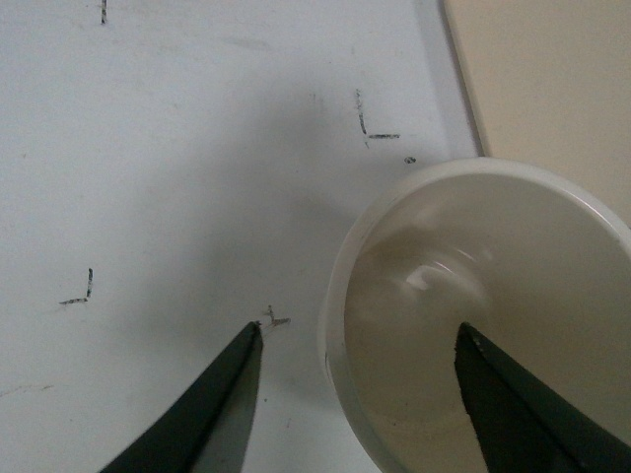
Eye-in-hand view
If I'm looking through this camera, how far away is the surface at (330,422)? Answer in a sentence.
The surface at (330,422) has a depth from the camera of 16.8 cm.

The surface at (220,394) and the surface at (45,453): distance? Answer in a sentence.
Between the surface at (220,394) and the surface at (45,453), the distance is 13.4 cm.

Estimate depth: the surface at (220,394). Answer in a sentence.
The camera is separated from the surface at (220,394) by 7.2 cm.

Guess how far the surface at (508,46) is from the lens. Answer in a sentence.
The distance from the camera to the surface at (508,46) comes out to 22.8 cm.

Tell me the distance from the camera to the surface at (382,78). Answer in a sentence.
From the look of it, the surface at (382,78) is 21.7 cm from the camera.

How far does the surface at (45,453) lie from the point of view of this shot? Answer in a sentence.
The surface at (45,453) lies at roughly 15.5 cm from the camera.

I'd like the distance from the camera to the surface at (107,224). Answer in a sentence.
The depth at the surface at (107,224) is 18.1 cm.

